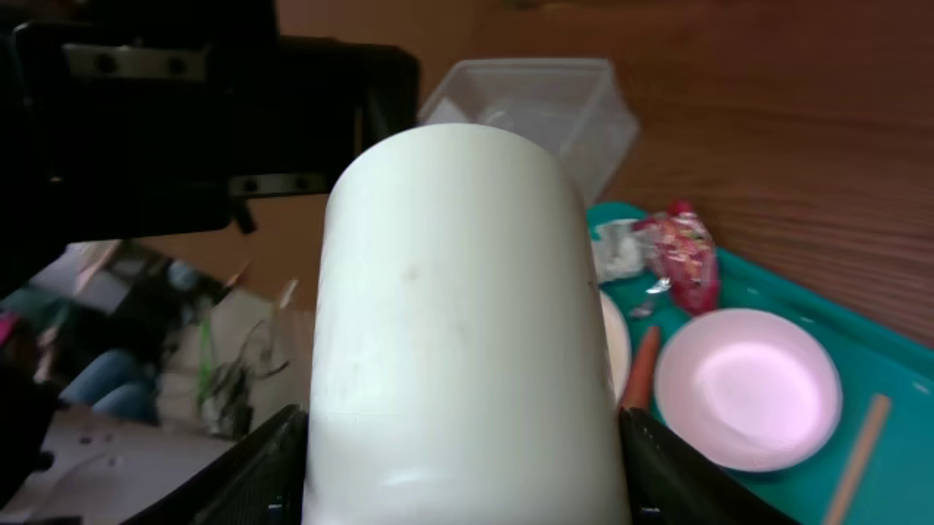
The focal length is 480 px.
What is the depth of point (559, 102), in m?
0.66
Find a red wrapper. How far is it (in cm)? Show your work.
Position in the image: (676, 238)
Opposite edges: (658, 275), (713, 245)
Apparent size = √((713 − 658)² + (275 − 245)²) = 63 px
Actual size ≈ 5.7 cm
Distance from the camera = focal length × actual size / apparent size = 480 × 5.7 / 63 = 43.4 cm
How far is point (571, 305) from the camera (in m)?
0.10
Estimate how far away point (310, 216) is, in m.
0.93
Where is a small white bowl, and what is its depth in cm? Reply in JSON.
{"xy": [747, 379], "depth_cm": 38.1}
